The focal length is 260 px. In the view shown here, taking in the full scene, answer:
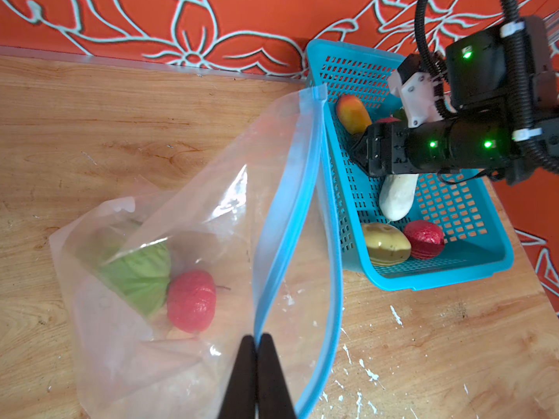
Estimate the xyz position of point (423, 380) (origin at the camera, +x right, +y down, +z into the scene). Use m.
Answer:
(0.203, 0.228, 0.408)

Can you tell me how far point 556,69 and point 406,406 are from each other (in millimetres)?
698

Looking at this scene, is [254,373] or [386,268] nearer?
[254,373]

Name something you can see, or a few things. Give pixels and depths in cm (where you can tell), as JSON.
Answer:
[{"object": "thin light-blue zipper strip", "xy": [297, 184]}, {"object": "red toy strawberry", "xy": [191, 301]}, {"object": "teal plastic lattice basket", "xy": [442, 278], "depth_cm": 34.3}, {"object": "green toy cabbage", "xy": [141, 277]}]

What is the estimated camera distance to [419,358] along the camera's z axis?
1.368 feet

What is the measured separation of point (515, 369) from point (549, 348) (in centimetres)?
10.6

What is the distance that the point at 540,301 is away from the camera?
564 mm

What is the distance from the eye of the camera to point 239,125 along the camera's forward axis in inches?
16.92

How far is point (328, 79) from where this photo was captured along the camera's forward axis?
1.528ft

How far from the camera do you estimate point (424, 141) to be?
34.0 cm

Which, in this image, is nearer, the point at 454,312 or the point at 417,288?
the point at 417,288

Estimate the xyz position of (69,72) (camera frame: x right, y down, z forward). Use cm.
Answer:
(-30.5, -18.6, 34.4)

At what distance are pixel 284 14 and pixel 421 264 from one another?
1.360 ft

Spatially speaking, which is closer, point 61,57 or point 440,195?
point 61,57

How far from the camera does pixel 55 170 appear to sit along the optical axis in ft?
0.986

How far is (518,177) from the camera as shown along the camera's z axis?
0.271 metres

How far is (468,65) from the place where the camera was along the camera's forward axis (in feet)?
0.860

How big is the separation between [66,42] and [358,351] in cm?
59.7
